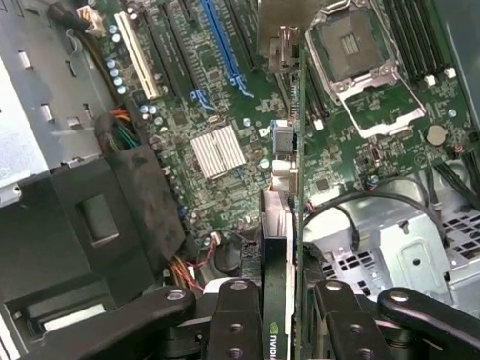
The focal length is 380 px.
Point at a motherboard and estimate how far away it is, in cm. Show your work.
Position in the image: (178, 42)
Endpoints: (135, 100), (433, 9)
Size in the image = √((433 - 135)² + (100 - 9)²) = 312 px
Physical size ≈ 30.6 cm
Distance from the camera = focal length · physical size / size in the image = 380 · 30.6 / 312 = 37.3 cm
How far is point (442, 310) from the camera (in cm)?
9.2
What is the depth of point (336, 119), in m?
0.373
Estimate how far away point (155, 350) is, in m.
0.093
